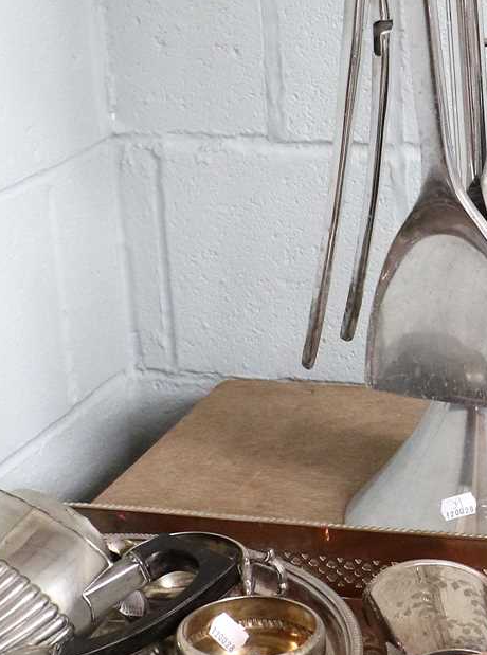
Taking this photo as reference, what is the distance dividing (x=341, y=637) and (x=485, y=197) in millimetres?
227

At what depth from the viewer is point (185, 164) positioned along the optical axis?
1.10m

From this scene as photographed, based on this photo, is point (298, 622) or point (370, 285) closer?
point (298, 622)

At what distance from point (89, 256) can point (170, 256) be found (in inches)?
2.5

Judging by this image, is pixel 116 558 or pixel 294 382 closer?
pixel 116 558

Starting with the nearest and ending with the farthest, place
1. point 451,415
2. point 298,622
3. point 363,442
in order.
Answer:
1. point 298,622
2. point 451,415
3. point 363,442

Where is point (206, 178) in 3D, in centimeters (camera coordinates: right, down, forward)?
(-3, -10, 109)

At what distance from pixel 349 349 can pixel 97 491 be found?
21 cm

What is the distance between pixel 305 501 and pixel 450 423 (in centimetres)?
11

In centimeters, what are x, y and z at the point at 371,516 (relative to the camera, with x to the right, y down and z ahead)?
(7, 10, 85)

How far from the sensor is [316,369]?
3.63 ft

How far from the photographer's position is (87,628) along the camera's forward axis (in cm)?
69

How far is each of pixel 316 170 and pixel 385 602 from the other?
42cm

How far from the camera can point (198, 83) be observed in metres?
1.08

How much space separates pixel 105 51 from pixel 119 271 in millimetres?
159

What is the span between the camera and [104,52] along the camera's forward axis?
109 centimetres

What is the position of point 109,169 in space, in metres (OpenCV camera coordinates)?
(-0.09, -0.11, 1.11)

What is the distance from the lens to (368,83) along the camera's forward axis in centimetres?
102

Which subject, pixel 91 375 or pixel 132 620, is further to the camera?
pixel 91 375

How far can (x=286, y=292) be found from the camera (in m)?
1.10

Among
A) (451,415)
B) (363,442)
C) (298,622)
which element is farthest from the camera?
(363,442)

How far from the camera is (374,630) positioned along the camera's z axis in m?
0.72

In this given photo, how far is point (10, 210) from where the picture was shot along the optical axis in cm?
99
